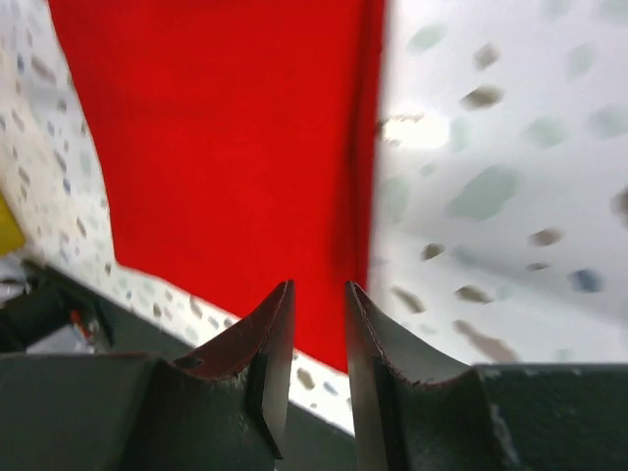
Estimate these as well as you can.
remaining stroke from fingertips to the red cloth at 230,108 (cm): 8
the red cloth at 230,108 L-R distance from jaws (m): left by 0.04
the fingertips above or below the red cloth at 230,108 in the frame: below
